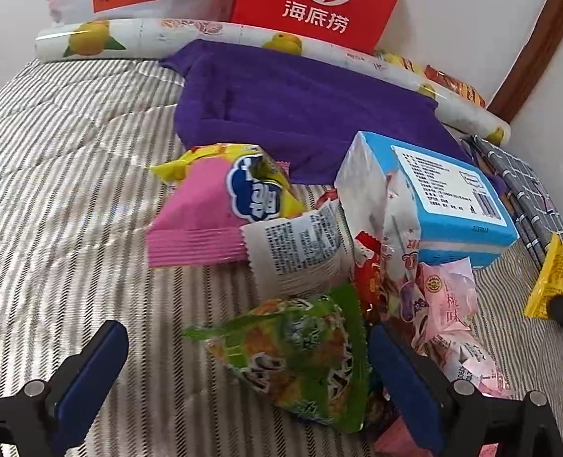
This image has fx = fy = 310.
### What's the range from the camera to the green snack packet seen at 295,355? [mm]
102

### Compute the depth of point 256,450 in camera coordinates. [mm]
117

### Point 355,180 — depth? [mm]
219

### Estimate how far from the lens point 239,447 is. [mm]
116

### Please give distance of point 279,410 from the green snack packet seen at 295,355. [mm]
56

